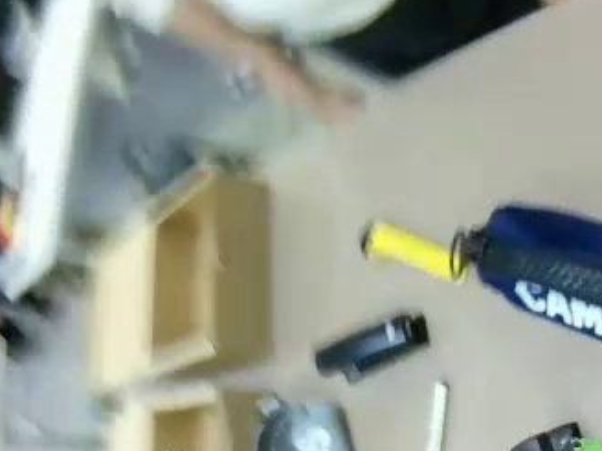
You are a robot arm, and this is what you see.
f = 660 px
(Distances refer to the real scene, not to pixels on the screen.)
Estimate the distance that separates point <349, 171> and point <408, 428>.
Answer: about 305 mm
From where this photo was taken, how far away is point <22, 248>?
Answer: about 2295 mm
Find the distance between point <408, 428> and the camera.
Answer: about 613 mm
How far off is point <169, 316> from point <338, 200>?
Answer: about 342 mm
Which one is less deep in the scene, point <169, 316> or point <338, 200>?
Answer: point <338, 200>
Distance of point <461, 15> from the lens?
Answer: about 760 mm
